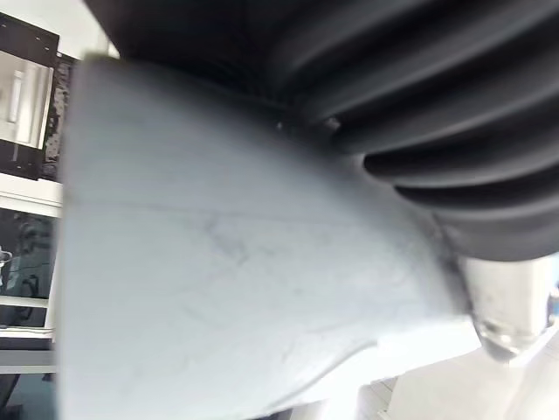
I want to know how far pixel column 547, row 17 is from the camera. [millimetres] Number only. 47
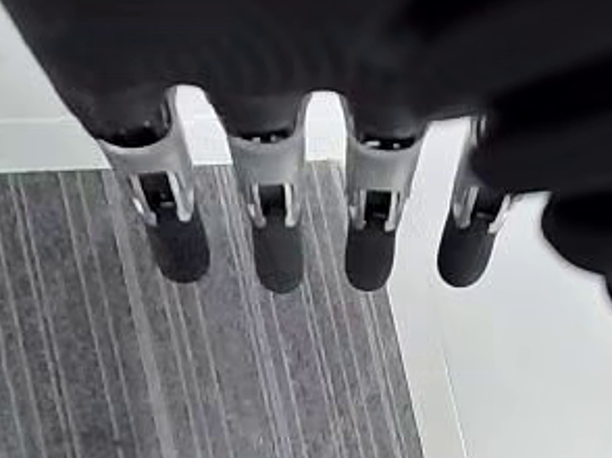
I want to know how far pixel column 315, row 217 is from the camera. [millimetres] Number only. 699
